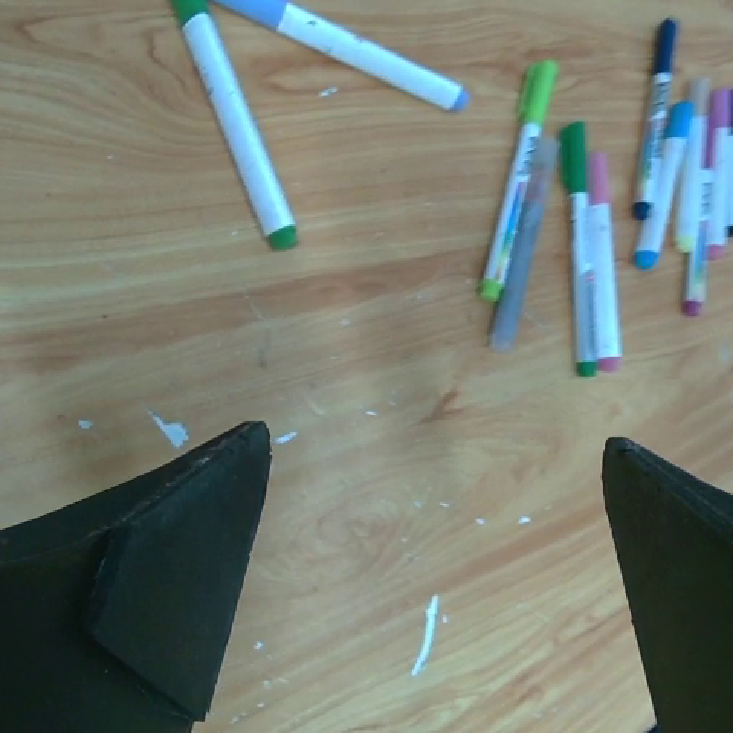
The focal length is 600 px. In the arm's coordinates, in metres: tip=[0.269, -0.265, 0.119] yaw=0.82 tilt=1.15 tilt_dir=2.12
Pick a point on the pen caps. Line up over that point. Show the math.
Pen caps: at (539, 87)
Going straight down, the gripper lands at: (300, 461)
Gap right in the picture ≈ 0.108 m
Gap up in the picture ≈ 0.201 m
Picture right, in the arm's axes = (cos(yaw), sin(yaw)) = (cos(0.82), sin(0.82)) = (0.682, 0.731)
Picture up, in the arm's axes = (-sin(yaw), cos(yaw)) = (-0.731, 0.682)
Move = gap right * picture right + gap up * picture up = 0.108 * (0.682, 0.731) + 0.201 * (-0.731, 0.682) = (-0.073, 0.216) m
New position = tip + move = (0.269, -0.265) + (-0.073, 0.216) = (0.196, -0.049) m
Length of the move = sqrt((-0.073)^2 + 0.216^2) = 0.228 m
Lined up before the move (within 0.02 m)? 0.228 >= 0.02, so no
